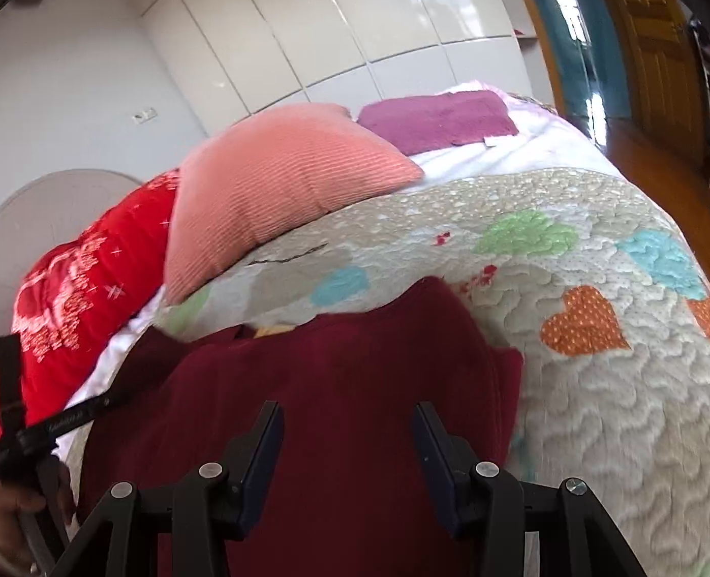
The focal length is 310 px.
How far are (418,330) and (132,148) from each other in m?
2.041

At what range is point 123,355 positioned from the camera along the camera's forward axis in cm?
41.4

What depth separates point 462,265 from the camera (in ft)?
0.807

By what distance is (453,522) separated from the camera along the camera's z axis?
5.7 centimetres

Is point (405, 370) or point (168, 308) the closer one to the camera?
point (405, 370)

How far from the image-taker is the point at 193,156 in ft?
1.664

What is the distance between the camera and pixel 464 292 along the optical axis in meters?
0.219

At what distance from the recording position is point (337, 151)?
390 millimetres

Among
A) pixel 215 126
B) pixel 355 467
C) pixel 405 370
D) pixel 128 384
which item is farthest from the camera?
pixel 215 126

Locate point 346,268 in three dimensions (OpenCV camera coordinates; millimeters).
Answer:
(-9, -20, 315)

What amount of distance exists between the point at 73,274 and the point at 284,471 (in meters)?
0.596

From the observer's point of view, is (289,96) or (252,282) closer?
(252,282)

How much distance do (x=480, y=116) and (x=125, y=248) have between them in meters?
0.721

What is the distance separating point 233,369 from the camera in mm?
221

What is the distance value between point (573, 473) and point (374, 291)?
205 mm

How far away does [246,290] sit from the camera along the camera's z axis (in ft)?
1.201

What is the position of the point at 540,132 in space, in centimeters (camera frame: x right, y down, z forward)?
(31.6, -27.8, 42.3)

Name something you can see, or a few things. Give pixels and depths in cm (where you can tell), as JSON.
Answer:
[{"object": "garment", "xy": [340, 375], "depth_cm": 18.3}, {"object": "quilted bedspread", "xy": [619, 427]}]
